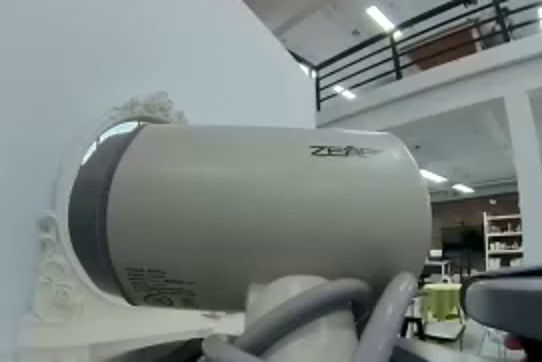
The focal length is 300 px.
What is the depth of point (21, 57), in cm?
70.9
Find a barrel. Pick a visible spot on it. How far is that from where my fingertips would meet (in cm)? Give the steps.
Where the fingertips would meet: pixel (308, 332), depth ≈ 11.0 cm
Barrel: pixel (249, 215), depth ≈ 9.7 cm
Ahead = object depth - fingertip depth = 9.7 - 11.0 = -1.3 cm
Right of the fingertips ≈ -2.1 cm
Down from the fingertips ≈ -4.6 cm
Total distance = √(ahead² + right² + down²) = √((-1.3)² + (-2.1)² + (-4.6)²) = 5.2 cm
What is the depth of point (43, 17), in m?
0.75
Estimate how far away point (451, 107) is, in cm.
293.2
